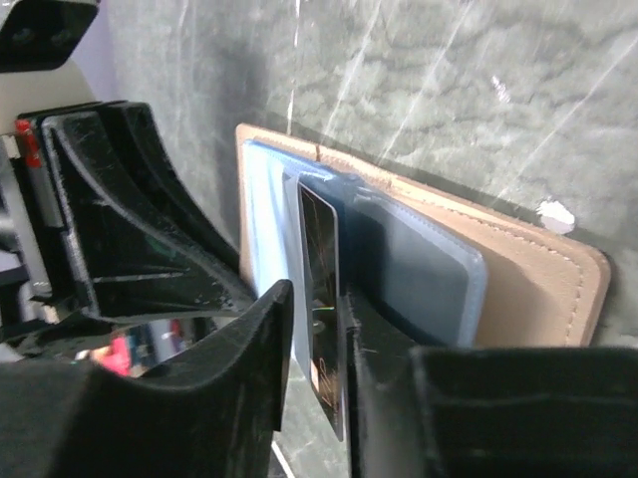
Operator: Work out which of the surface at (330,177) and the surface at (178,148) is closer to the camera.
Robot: The surface at (330,177).
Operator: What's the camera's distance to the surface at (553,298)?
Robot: 0.087 m.
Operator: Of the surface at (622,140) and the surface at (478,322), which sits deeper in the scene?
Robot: The surface at (478,322).
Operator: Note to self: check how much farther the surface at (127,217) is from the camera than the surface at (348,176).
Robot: 0.057 m.
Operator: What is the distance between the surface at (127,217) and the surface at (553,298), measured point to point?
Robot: 0.177 m.
